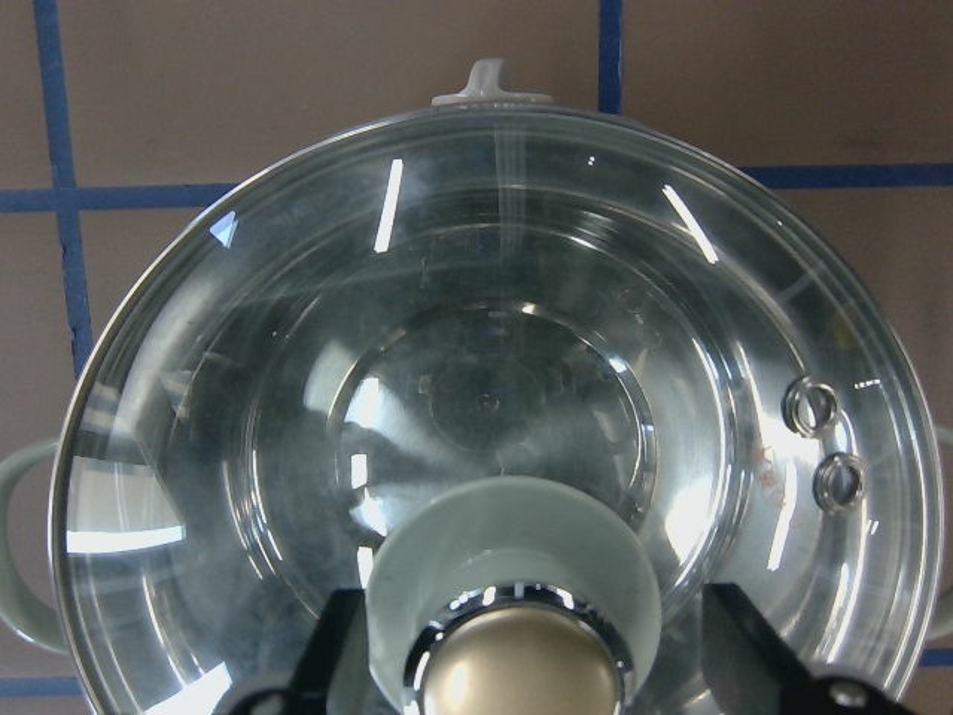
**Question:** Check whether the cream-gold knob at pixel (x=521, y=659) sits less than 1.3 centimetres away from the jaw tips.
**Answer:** no

